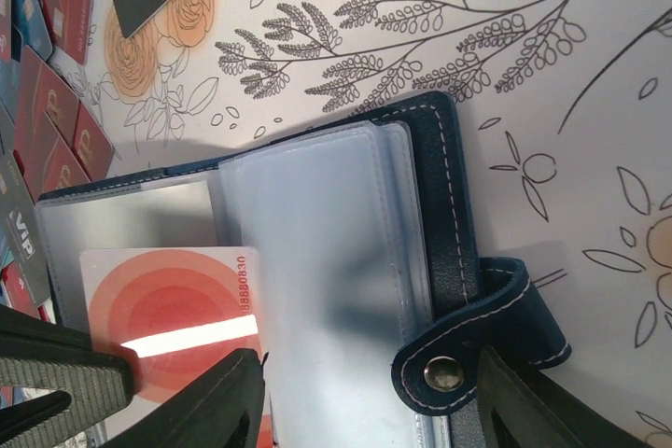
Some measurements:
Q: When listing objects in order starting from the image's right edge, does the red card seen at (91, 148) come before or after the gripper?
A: after
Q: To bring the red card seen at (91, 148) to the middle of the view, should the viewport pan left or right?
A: left
